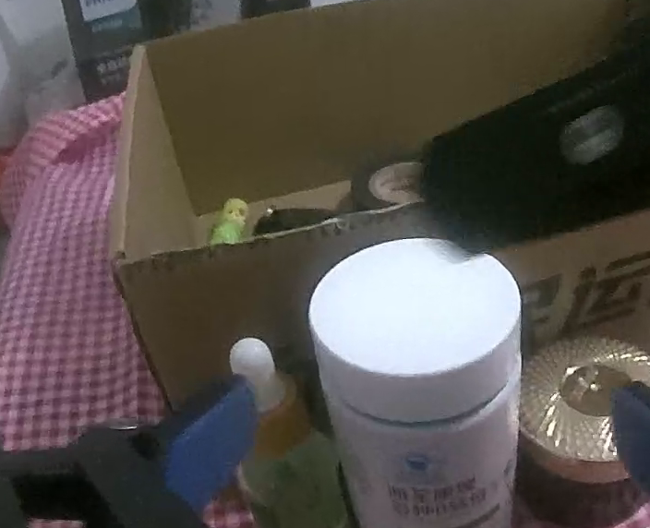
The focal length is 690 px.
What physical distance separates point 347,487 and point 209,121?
0.784ft

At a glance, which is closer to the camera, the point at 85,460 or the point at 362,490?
the point at 85,460

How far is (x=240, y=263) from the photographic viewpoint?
0.599ft

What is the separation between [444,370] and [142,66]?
0.793 feet

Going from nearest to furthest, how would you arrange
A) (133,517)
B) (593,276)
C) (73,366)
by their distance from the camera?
1. (133,517)
2. (593,276)
3. (73,366)

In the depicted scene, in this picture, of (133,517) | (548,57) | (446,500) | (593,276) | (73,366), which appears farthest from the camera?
(548,57)

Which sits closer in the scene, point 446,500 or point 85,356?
point 446,500

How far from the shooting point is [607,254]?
21.2cm

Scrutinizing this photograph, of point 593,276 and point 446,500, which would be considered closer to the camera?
point 446,500

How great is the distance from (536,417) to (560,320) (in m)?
0.040

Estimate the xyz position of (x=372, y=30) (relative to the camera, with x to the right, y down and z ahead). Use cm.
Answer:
(2.3, -12.5, 36.1)

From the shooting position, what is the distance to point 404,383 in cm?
14.4

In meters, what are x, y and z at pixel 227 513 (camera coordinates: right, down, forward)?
(-0.037, 0.090, 0.240)

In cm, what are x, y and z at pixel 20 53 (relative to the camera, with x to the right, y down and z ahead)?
(-80.5, -52.4, 162.7)

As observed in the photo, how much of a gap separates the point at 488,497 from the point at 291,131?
0.840 feet

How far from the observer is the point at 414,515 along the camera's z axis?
0.557ft

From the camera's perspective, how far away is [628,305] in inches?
9.07

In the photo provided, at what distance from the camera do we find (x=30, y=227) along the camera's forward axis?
407 mm

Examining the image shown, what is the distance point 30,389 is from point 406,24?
0.882 ft

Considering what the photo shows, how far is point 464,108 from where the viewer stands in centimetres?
39.5

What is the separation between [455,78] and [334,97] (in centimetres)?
7.1

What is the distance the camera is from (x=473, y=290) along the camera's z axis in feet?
0.527

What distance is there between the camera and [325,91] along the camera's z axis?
374 mm
